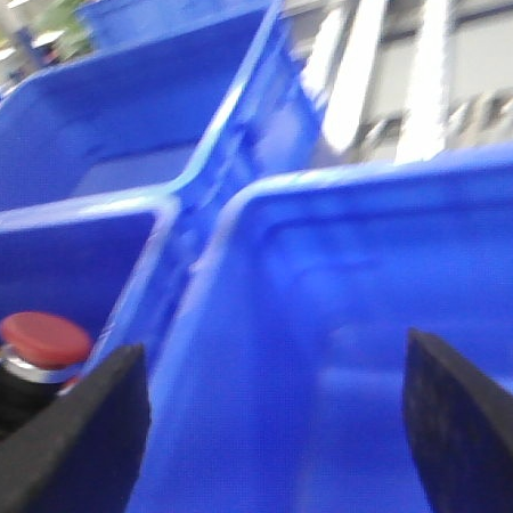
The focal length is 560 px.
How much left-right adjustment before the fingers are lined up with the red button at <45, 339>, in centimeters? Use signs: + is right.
-9.3
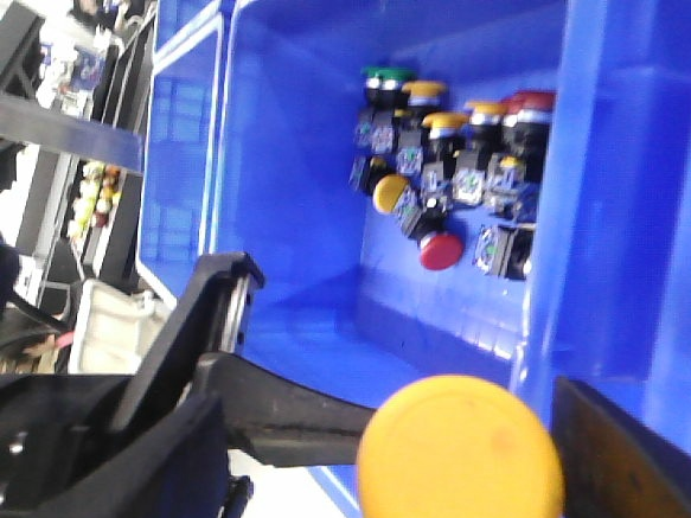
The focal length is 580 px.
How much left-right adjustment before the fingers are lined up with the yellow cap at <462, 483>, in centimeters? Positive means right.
1.2
